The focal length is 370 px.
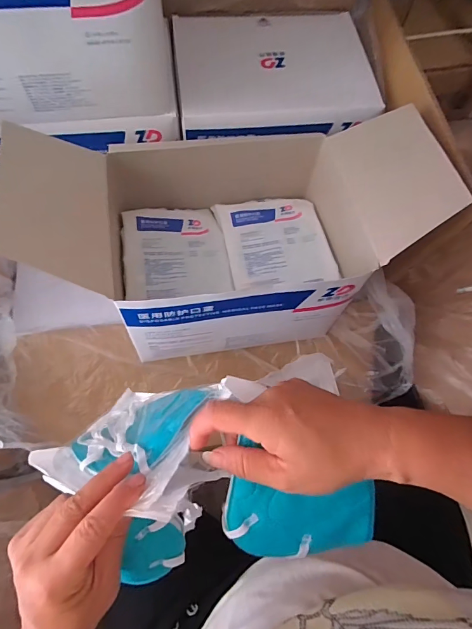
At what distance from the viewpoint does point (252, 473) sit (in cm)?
24.2

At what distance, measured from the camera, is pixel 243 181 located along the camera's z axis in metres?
0.504

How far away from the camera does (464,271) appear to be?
2.024ft

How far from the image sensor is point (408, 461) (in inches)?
9.13

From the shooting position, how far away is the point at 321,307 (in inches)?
16.21

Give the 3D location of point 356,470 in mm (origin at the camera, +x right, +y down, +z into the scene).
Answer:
(74, 97, 232)

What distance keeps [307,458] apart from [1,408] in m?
0.369

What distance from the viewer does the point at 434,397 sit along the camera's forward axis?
0.615 m

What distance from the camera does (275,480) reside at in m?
0.238

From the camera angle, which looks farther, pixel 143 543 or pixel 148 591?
pixel 148 591

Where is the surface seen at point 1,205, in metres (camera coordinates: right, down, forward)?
(-0.203, -0.095, 0.310)

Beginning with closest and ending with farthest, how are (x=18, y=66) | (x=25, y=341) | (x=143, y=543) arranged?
(x=143, y=543), (x=18, y=66), (x=25, y=341)

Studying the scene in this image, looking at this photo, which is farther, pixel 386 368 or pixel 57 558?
pixel 386 368

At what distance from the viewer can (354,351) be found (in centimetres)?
55.6

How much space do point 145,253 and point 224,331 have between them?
0.449 ft

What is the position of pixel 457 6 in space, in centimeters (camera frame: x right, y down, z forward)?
(48.6, -68.0, 82.0)

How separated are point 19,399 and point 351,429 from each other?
43.6 cm

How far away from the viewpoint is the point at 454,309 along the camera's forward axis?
605mm

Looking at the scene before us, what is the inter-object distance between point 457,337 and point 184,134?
1.697 feet

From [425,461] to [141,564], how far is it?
0.229m

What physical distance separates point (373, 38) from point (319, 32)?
7.5cm

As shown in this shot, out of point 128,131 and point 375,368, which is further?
point 375,368

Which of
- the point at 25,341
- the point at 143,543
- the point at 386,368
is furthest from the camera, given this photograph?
the point at 386,368
